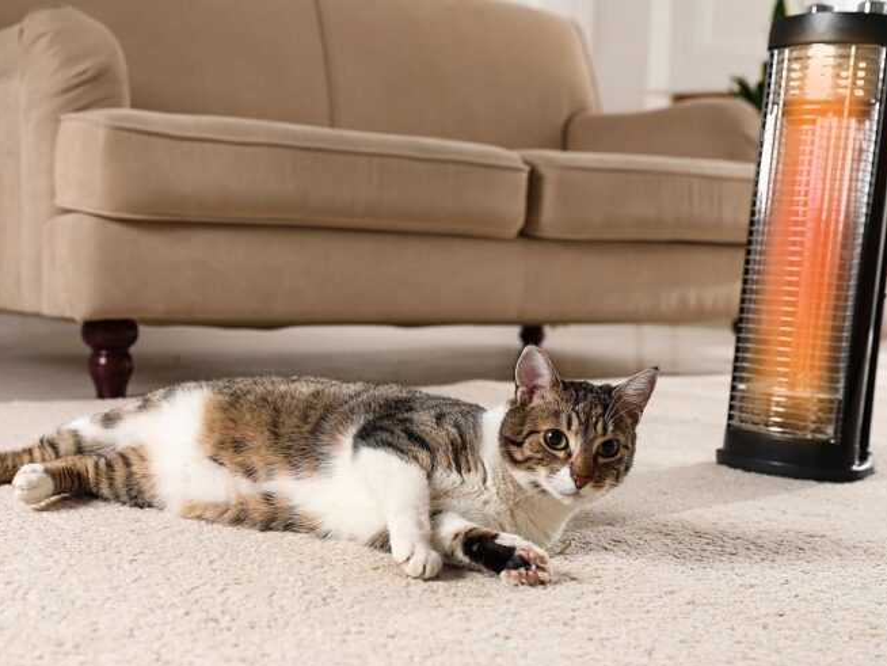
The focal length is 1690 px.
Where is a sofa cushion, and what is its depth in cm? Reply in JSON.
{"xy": [284, 174], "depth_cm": 205.1}
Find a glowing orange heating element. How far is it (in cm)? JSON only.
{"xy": [809, 240], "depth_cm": 174.7}
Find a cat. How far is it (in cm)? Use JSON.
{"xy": [349, 460], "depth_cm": 143.8}
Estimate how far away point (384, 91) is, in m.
2.780
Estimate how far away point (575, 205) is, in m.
2.368
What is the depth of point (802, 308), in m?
1.751
